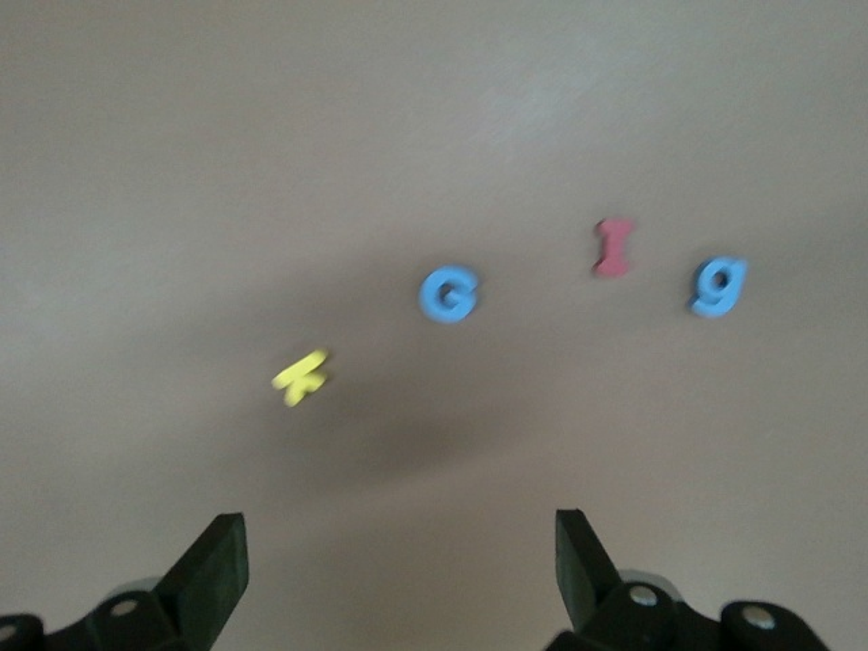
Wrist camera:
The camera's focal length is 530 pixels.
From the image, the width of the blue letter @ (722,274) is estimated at 2.6 cm.
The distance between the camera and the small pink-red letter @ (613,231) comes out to 29.1 cm.
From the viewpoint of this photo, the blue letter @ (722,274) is 29.7 cm away.
